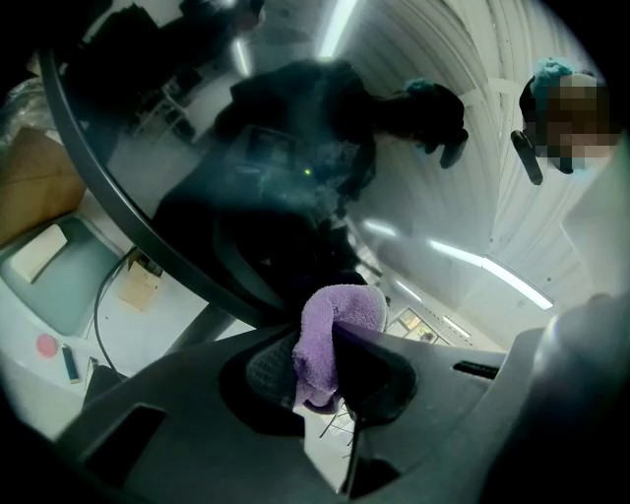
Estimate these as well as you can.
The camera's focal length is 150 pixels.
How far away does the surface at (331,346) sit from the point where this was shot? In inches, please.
4.0 inches.
